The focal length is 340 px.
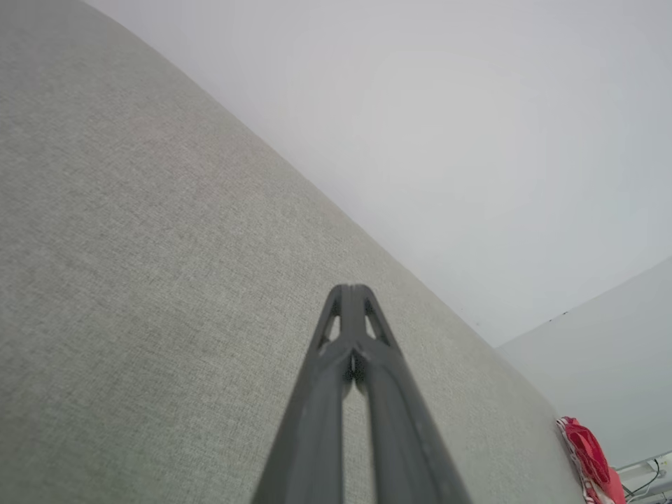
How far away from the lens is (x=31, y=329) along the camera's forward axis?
152mm

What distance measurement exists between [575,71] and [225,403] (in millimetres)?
622

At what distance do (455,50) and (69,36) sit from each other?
1.545 feet

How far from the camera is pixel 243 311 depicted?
0.759 ft

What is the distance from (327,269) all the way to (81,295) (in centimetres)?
19.5

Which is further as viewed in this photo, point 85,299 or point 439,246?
point 439,246

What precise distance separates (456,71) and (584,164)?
29.1 centimetres

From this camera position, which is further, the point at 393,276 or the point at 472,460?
the point at 393,276

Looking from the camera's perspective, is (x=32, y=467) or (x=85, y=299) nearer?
(x=32, y=467)

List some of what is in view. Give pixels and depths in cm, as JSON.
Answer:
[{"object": "garment", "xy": [588, 458], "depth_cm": 51.4}]

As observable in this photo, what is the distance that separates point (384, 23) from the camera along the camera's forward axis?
0.49m

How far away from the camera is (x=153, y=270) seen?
0.21 m

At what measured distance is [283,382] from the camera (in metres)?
0.22

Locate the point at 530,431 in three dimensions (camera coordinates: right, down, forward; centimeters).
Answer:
(25.9, 23.9, 44.6)

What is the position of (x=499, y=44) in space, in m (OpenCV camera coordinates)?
(0.241, -0.306, 0.484)

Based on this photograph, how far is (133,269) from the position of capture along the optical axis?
19.8 centimetres

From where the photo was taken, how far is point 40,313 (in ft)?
0.52

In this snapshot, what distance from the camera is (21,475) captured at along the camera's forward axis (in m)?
0.13
